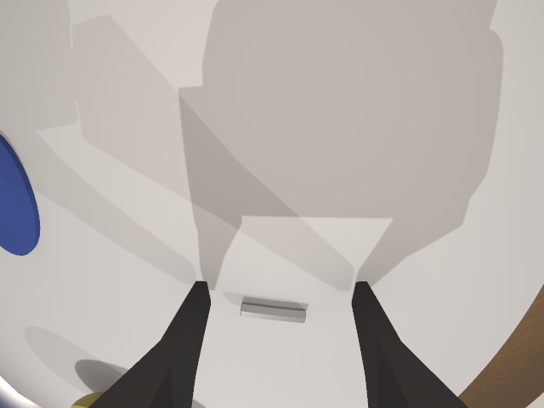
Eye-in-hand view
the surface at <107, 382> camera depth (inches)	8.1
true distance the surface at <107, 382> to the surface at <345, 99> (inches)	12.2
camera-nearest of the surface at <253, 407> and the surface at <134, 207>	surface at <134, 207>
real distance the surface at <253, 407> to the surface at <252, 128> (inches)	8.8
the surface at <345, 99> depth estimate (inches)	3.5
